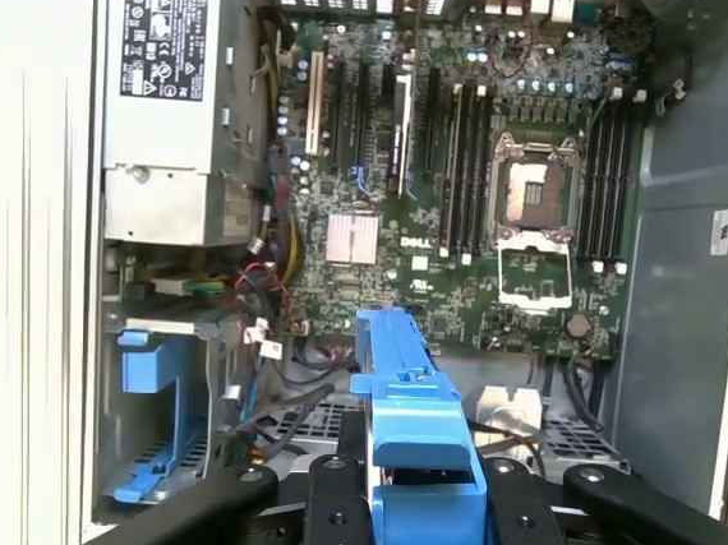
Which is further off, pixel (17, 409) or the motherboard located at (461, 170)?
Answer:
motherboard located at (461, 170)
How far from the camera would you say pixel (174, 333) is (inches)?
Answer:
12.7
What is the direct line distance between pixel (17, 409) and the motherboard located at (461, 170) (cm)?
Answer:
37.9
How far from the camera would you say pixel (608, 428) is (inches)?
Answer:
18.7
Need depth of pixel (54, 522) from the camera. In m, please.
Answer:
0.322
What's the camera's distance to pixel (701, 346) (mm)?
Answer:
348
